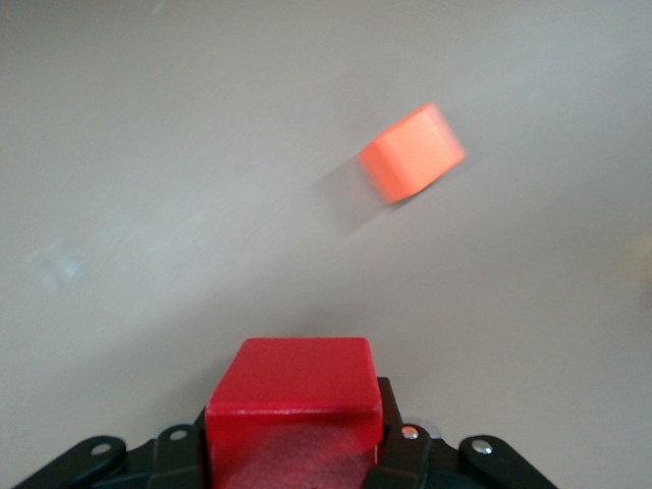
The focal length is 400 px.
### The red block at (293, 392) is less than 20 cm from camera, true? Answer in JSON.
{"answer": true}

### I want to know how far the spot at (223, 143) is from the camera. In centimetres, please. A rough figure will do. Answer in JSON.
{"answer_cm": 30}

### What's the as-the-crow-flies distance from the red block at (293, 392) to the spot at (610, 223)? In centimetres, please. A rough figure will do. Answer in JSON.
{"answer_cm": 40}

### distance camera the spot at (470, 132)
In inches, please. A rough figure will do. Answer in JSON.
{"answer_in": 14}

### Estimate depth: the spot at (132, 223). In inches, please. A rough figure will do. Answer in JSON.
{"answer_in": 11}

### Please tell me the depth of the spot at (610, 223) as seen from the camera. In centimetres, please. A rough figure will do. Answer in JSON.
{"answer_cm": 38}

